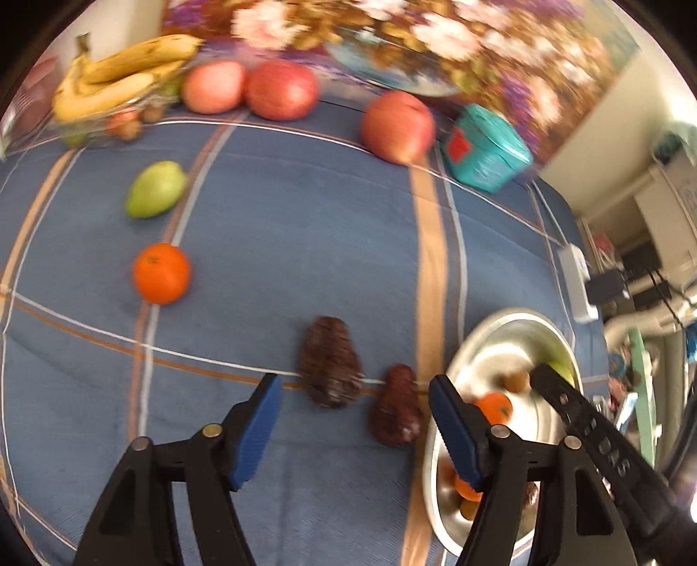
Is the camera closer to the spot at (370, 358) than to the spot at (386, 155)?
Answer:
yes
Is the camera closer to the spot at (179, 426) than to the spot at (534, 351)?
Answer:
yes
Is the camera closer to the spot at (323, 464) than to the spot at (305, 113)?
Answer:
yes
